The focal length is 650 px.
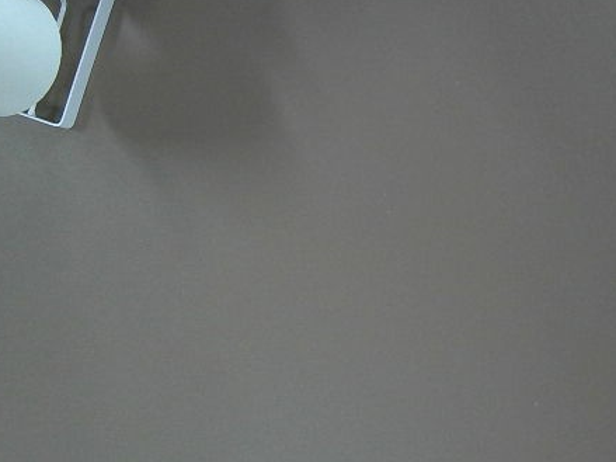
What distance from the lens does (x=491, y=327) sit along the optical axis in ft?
1.347

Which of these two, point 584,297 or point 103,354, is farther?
point 103,354

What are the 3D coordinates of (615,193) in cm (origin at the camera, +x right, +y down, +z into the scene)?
(19.1, -2.3, 39.1)

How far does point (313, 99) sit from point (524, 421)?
0.812 ft

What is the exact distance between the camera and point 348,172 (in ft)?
1.401

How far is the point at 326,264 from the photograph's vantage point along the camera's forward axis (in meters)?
0.432

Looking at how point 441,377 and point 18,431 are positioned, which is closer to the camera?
point 441,377

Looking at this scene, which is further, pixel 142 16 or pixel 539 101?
pixel 142 16

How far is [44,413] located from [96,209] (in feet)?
0.484

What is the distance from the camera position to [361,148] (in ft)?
1.393

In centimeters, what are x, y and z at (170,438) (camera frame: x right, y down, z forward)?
(-9.2, 14.0, 46.0)

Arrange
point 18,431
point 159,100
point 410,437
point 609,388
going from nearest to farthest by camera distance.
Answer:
1. point 609,388
2. point 410,437
3. point 159,100
4. point 18,431

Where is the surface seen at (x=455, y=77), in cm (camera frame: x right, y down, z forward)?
(9.5, -9.8, 41.0)

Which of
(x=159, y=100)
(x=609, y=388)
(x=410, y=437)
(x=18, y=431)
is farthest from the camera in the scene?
(x=18, y=431)

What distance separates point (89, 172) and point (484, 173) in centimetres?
27.1

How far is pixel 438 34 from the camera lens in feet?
1.348

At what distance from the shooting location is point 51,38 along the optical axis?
38.1cm

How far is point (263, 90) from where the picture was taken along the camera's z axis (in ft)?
1.436

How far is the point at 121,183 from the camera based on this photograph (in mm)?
462

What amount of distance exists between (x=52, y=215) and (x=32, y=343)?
0.091 m

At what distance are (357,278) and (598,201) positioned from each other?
0.160 meters

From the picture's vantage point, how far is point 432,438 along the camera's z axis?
42.1 centimetres

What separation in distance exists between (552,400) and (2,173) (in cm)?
40.5
